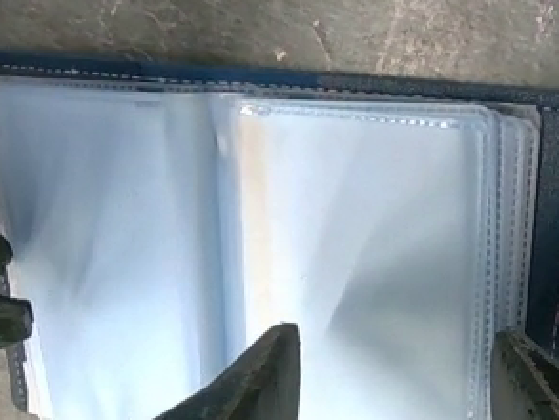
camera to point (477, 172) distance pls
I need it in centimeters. Close to 14.2 cm.
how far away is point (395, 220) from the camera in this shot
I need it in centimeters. Point (395, 220) sits about 15.2 cm away.
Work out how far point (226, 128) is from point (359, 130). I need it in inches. Just about 1.3 in.
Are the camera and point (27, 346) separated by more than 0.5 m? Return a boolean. false
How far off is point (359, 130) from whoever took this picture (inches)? Its depth is about 6.0 in.
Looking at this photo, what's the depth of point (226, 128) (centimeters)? Its depth is about 16.8 cm.
